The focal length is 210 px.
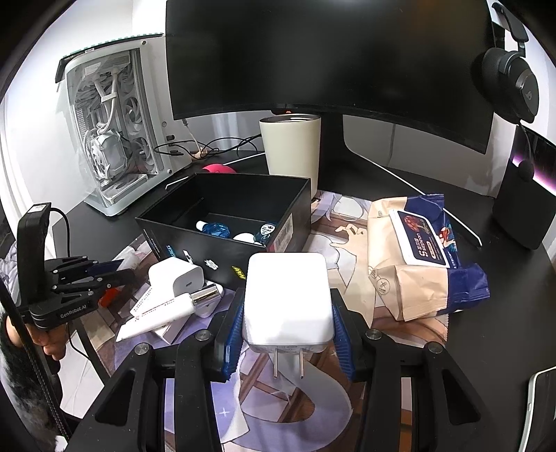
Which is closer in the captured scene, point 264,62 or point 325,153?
point 264,62

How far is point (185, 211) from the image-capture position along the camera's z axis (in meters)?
0.272

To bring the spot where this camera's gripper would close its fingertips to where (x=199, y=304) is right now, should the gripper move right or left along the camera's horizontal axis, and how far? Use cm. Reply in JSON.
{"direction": "left", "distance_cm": 7.7}

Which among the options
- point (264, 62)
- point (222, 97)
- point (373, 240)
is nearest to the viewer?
point (373, 240)

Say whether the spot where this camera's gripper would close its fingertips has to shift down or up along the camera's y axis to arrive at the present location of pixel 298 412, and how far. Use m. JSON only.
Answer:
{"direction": "down", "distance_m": 0.088}

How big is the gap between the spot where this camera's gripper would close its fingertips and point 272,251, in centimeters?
4.5

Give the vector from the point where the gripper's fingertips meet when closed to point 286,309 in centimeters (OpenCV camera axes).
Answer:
(-0.2, -0.4, -2.8)

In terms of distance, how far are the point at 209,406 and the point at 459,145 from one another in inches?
22.63

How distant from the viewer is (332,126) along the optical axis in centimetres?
40.2

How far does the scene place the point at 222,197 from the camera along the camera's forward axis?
11.37 inches

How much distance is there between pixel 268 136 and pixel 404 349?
26.3 cm

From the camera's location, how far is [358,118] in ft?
1.291

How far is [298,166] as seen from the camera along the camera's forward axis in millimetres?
270

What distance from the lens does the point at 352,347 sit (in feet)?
0.233

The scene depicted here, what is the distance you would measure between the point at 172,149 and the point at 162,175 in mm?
72

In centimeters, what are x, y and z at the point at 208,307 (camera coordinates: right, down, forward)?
(-7.5, 6.1, 18.4)

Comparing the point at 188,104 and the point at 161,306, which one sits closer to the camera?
the point at 161,306

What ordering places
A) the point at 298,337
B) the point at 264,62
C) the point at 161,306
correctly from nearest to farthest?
the point at 298,337, the point at 161,306, the point at 264,62

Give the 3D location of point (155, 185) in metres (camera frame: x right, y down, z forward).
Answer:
(-0.328, -0.141, 0.443)

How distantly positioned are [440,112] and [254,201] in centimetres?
28.4

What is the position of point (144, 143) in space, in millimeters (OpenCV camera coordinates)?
(-367, -255, 414)

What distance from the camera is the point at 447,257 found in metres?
0.179

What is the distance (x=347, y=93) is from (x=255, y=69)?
158mm

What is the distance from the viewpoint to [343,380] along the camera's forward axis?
0.445 ft

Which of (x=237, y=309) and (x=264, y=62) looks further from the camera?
(x=264, y=62)

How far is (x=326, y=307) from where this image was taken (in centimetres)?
10.1

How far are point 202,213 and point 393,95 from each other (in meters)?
0.323
